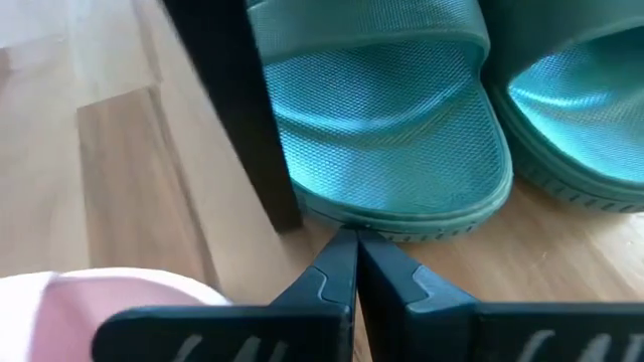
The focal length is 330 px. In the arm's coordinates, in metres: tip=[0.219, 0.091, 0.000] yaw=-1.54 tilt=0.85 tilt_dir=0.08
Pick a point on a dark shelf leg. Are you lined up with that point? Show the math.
Dark shelf leg: pixel (242, 131)
Where the gripper would land if lowered straight down: (357, 255)
Offset right in the image: about -0.025 m
Offset up in the image: about 0.006 m
Image right, in the arm's axes = (cos(yaw), sin(yaw)) = (cos(-1.54), sin(-1.54)) = (0.031, -1.000)
Image up, in the arm's axes = (-sin(yaw), cos(yaw)) = (1.000, 0.031)
Move = offset right * image right + offset up * image up = -0.025 * (0.031, -1.000) + 0.006 * (1.000, 0.031) = (0.005, 0.025) m
New position = tip + move = (0.219, 0.091) + (0.005, 0.025) = (0.224, 0.116) m
Length of the move = sqrt(0.005^2 + 0.025^2) = 0.025 m
Lined up (within 0.02 m)? 0.025 >= 0.02, so no
